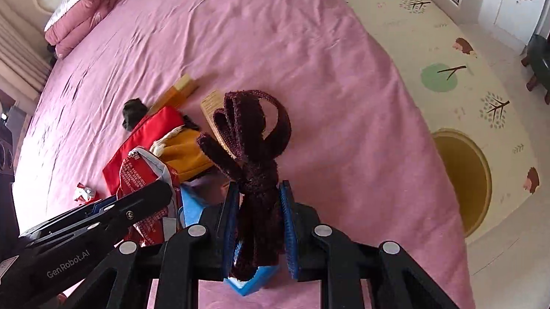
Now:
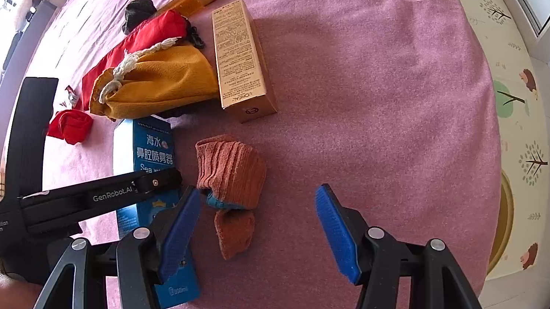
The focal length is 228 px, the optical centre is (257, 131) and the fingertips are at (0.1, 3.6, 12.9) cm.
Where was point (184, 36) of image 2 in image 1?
[184, 124]
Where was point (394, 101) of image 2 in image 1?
[332, 121]
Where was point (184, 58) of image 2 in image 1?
[195, 138]
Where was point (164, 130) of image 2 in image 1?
[191, 190]
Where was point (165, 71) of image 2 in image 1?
[185, 150]
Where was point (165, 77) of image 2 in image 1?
[186, 154]
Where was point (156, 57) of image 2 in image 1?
[174, 142]
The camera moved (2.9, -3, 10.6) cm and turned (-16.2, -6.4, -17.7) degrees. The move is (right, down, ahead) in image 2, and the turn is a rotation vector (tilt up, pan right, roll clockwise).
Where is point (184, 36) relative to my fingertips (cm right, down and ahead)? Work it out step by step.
Match in image 1: (184, 124)
Lens distortion: too large to triangulate
Depth by eye ~ 23.7 cm
Right of the camera ~ -8.5 cm
Down from the camera ~ -11.0 cm
Offset = (right, down, depth) - fingertips = (-8.5, -11.0, 23.7) - (0.1, 3.6, 12.9) = (-8.6, -14.6, 10.8) cm
Between the fingers? no
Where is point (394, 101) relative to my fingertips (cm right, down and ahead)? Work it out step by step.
Match in image 1: (332, 121)
Lens distortion: too large to triangulate
Depth by eye ~ 16.7 cm
Right of the camera ~ 11.6 cm
Down from the camera ~ -2.6 cm
Offset = (right, down, depth) - fingertips = (11.6, -2.6, 16.7) - (0.1, 3.6, 12.9) = (11.5, -6.2, 3.8) cm
Between the fingers? no
